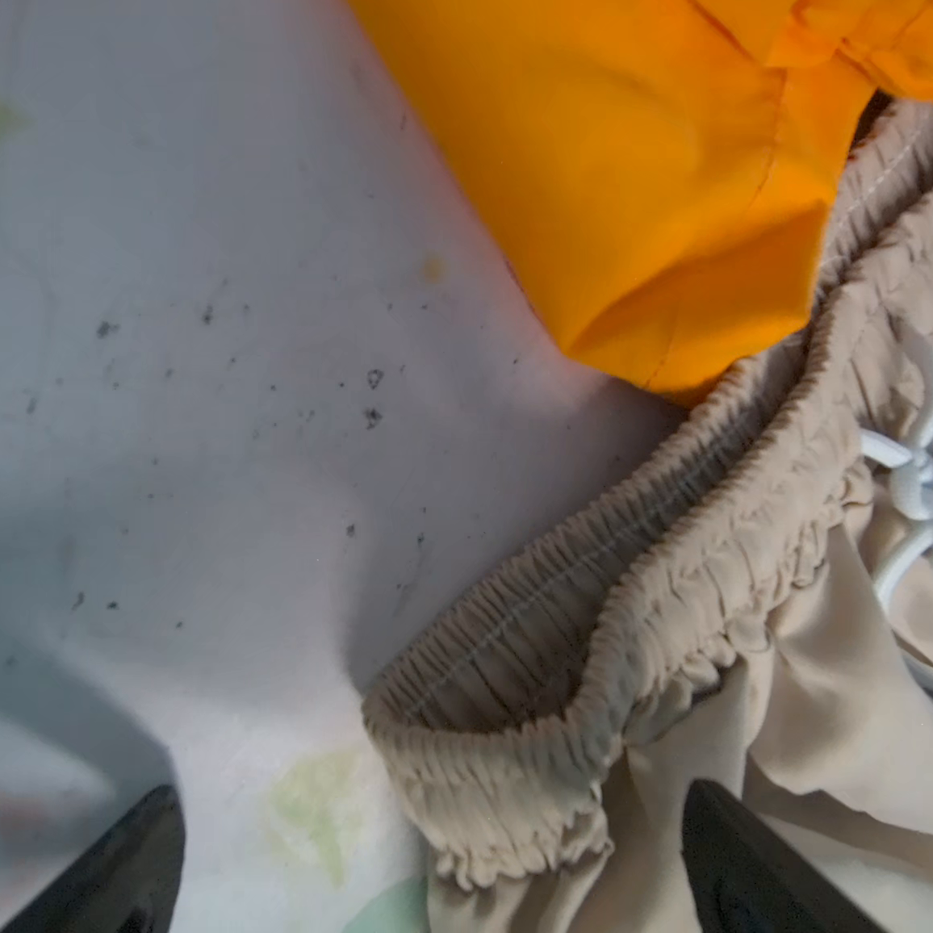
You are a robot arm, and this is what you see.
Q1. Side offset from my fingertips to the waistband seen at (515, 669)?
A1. 1.8 cm to the right

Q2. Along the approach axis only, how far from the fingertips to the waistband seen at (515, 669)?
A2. approximately 2.2 cm

